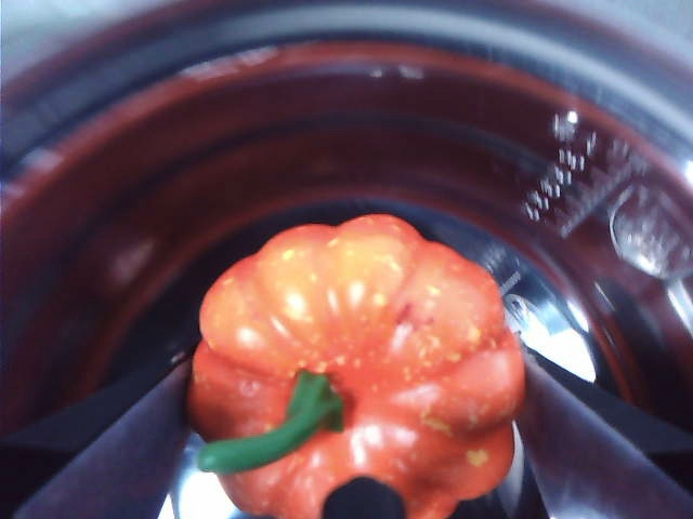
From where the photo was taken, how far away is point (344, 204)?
0.190 meters

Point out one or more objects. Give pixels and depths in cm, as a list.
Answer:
- orange-red pumpkin (357, 358): 10.4 cm

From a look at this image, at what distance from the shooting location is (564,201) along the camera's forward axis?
159mm

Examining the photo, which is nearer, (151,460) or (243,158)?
(151,460)

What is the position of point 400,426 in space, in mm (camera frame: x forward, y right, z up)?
(104, 10, -36)

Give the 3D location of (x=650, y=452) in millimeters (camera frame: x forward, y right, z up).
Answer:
(82, 50, -33)

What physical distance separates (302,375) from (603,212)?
0.358 ft

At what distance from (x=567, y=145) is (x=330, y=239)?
0.264ft

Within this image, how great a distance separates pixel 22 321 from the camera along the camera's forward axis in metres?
0.142

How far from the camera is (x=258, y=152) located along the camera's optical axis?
168 millimetres

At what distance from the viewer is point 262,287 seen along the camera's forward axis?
11.0 cm

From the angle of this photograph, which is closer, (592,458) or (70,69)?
(592,458)

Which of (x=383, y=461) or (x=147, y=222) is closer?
(x=383, y=461)

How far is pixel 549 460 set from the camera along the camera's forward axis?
115mm

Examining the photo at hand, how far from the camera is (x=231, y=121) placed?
0.507ft

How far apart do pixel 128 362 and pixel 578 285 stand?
0.166 m

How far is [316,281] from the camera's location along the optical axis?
0.106 meters

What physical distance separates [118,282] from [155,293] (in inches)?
0.58
